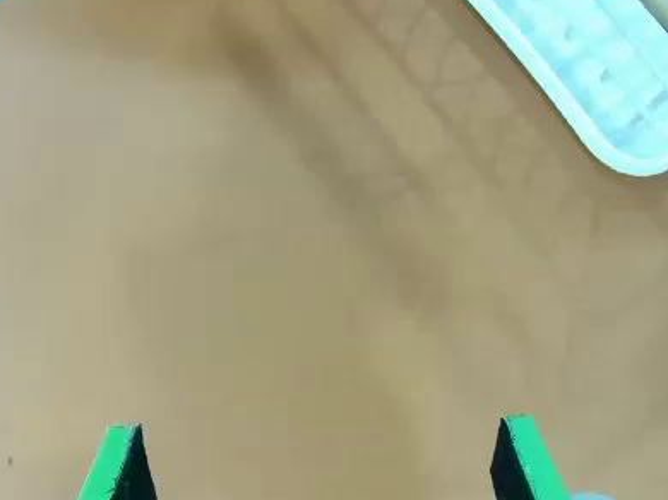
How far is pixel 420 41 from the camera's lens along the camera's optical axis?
0.31m

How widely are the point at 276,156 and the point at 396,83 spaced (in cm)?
7.2

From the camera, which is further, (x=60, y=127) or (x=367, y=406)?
(x=60, y=127)

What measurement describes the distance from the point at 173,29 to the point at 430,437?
0.836 feet

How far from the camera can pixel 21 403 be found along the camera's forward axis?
11.98 inches

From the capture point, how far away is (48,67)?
12.99 inches

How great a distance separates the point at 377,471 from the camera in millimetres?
284

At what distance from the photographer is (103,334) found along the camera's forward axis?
0.30m

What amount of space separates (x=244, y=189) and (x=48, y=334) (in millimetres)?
132

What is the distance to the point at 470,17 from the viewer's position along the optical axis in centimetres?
31.1

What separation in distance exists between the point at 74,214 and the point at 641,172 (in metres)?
0.29

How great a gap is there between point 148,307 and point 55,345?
0.192 feet

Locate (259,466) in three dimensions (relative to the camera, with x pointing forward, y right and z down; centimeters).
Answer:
(28.9, -3.6, 10.6)

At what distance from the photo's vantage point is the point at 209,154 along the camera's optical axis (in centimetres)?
31.3

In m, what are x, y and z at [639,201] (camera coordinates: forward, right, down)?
(0.289, 0.155, -0.025)

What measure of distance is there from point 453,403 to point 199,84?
8.19 inches

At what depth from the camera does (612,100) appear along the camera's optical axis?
29.4cm

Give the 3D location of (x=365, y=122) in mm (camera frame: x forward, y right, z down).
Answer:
(308, 16, -64)

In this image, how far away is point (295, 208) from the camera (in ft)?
1.00
